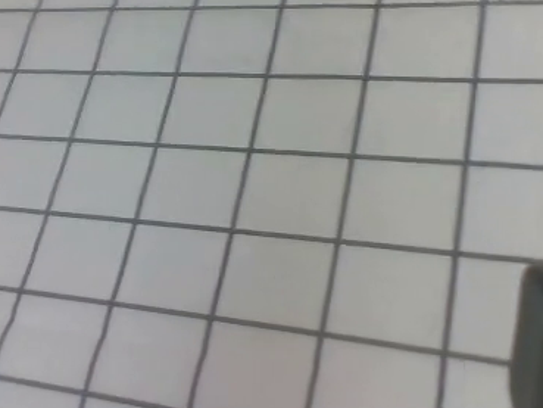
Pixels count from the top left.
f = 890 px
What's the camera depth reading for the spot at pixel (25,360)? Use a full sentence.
The depth of the spot at pixel (25,360) is 39.2cm.
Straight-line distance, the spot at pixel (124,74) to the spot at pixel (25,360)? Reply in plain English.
Straight-line distance, the spot at pixel (124,74) to the spot at pixel (25,360): 14.7cm.
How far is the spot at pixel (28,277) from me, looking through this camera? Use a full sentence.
The estimated depth of the spot at pixel (28,277) from the camera is 41.0cm.
